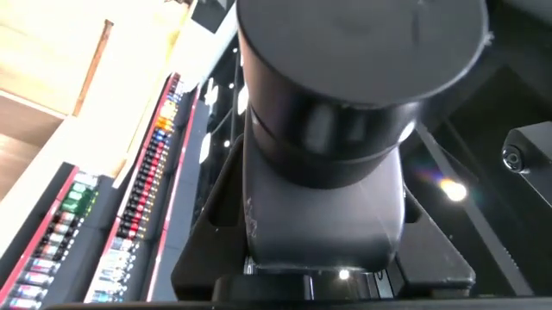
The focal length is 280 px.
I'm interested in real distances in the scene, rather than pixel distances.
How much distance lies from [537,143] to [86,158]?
100.4cm

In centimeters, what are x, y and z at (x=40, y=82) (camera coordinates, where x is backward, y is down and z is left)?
(-67.0, -17.2, 56.6)

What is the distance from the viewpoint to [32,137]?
2.500 feet

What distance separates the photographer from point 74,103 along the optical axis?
0.714 m

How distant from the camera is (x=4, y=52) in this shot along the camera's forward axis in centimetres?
61.9

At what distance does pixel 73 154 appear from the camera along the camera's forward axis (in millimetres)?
835

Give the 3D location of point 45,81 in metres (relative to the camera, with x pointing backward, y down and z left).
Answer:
(-0.669, -0.174, 0.555)

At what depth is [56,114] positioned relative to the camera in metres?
0.714

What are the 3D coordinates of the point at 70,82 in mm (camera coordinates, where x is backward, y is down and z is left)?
(-676, -174, 500)

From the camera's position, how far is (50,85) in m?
0.677

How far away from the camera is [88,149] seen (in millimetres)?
828

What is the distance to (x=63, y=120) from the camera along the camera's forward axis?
2.377 feet

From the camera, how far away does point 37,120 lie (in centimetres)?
72.6

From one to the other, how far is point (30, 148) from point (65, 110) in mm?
179

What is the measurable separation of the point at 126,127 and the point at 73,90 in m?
0.282
